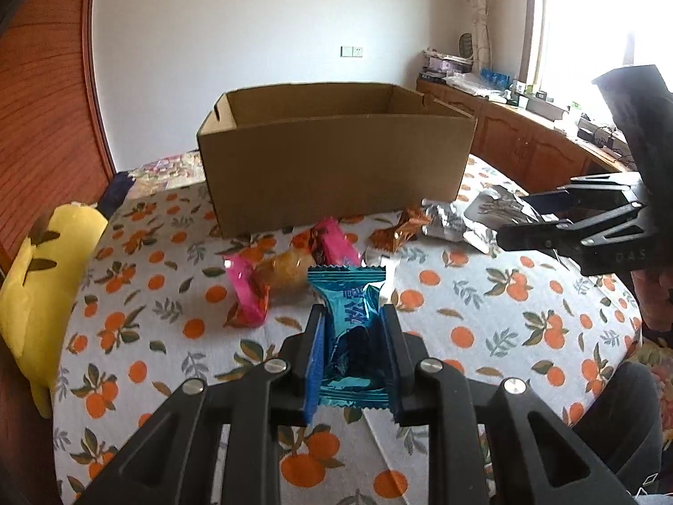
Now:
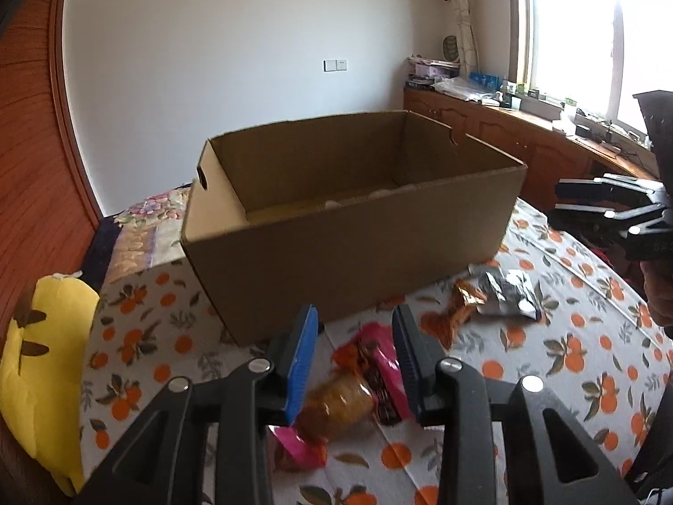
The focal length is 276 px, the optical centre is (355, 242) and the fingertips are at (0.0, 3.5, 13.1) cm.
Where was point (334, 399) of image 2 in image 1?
[282, 259]
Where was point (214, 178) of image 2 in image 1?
[226, 115]
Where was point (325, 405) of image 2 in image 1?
[273, 261]
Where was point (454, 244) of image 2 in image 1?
[409, 177]
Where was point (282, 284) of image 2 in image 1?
[261, 179]
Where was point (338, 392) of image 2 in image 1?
[286, 254]
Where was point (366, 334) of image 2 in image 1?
[319, 224]
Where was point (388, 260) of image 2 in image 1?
[346, 175]
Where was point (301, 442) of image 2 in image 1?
[251, 294]
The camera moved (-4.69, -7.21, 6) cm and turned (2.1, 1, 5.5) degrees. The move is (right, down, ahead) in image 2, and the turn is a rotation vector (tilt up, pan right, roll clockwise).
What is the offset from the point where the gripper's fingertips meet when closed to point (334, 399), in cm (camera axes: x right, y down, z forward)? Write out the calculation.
Same point in image 1: (282, 259)
Lens distortion: too large to triangulate
Depth ≈ 15.3 cm
Right of the camera ≈ -1.3 cm
Down from the camera ≈ 9.8 cm
From the fingertips = (right, down, depth) - fingertips = (-1.3, 9.8, 15.3) - (0.0, 3.5, 13.1) = (-1.3, 6.3, 2.2) cm
Between the fingers? no
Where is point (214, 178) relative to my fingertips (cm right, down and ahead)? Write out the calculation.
Same point in image 1: (226, 115)
Lens distortion: too large to triangulate
Depth ≈ 26.8 cm
Right of the camera ≈ -15.4 cm
Down from the camera ≈ -7.0 cm
From the fingertips = (right, down, depth) - fingertips = (-15.4, -7.0, 26.8) - (0.0, 3.5, 13.1) = (-15.4, -10.5, 13.7) cm
Between the fingers? no
